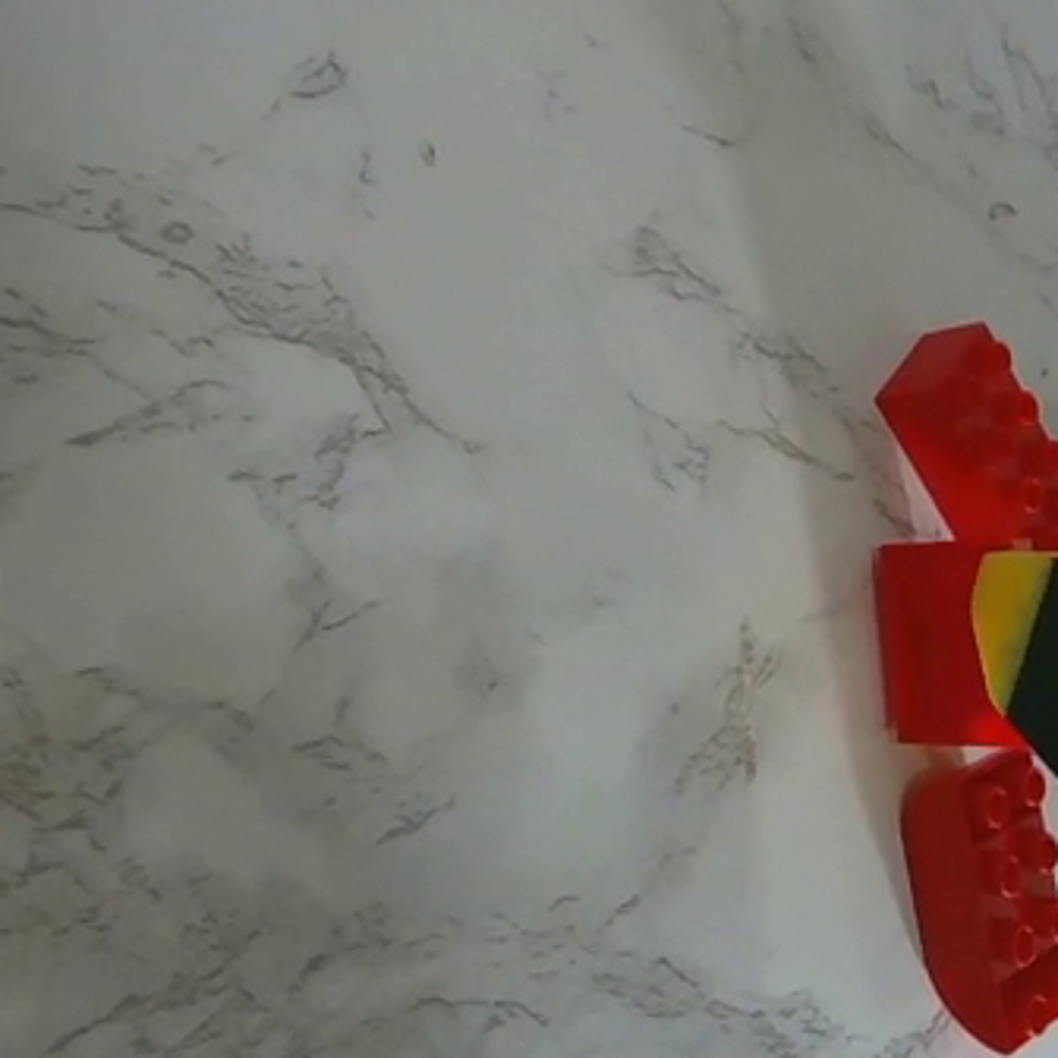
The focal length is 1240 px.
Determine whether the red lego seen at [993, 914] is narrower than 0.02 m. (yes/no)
No
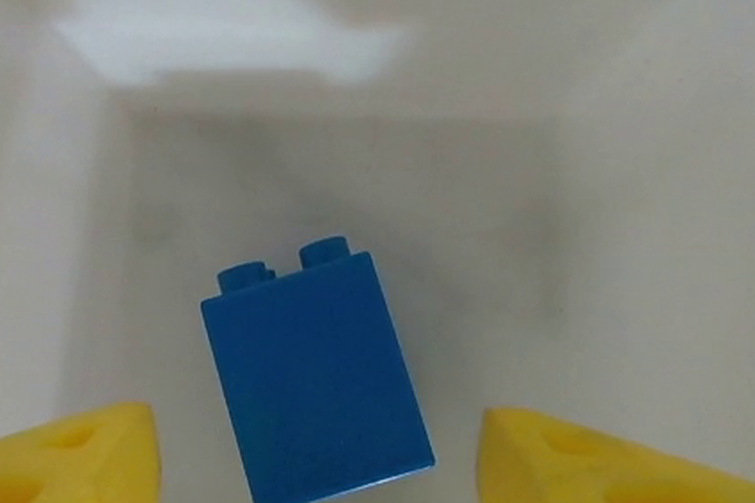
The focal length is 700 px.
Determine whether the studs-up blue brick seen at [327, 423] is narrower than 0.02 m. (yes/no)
No
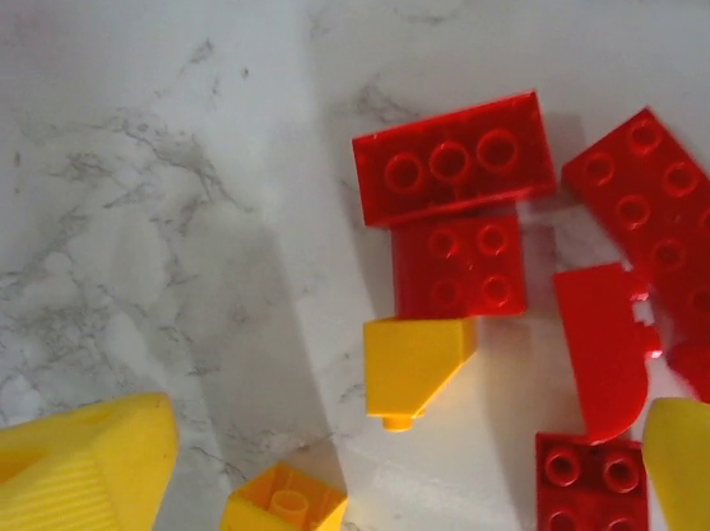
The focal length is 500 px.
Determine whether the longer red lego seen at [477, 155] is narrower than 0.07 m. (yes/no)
Yes
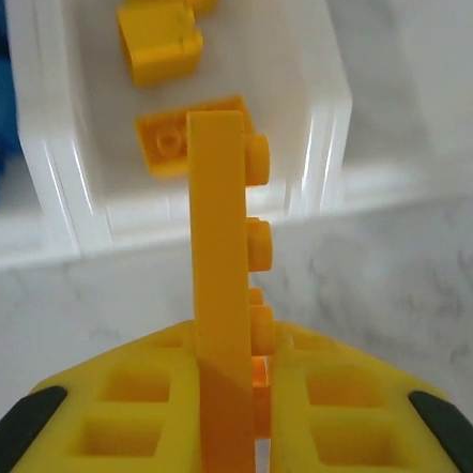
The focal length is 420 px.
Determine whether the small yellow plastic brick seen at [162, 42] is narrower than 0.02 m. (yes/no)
No
